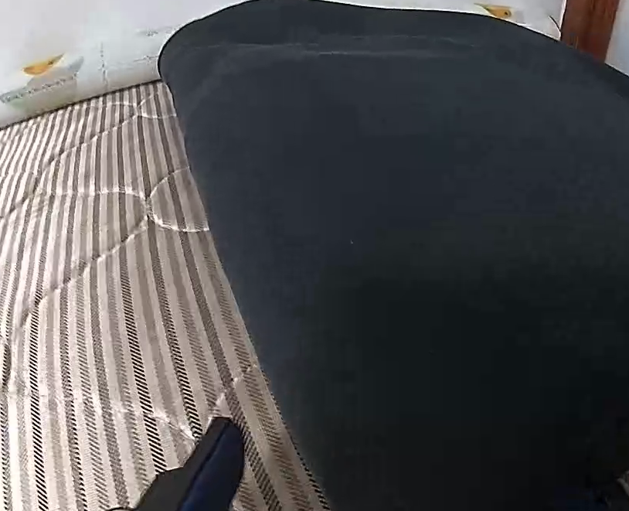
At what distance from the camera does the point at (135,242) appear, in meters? Somewhere near 0.225 meters.
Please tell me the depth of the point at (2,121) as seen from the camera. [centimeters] The point at (2,121) sits about 34.7 centimeters away.
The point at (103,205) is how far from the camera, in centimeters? Approximately 25.1 centimeters.
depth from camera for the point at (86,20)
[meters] The depth is 0.373 meters.
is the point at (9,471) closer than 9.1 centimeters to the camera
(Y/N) N
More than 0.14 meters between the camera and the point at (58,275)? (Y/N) Y
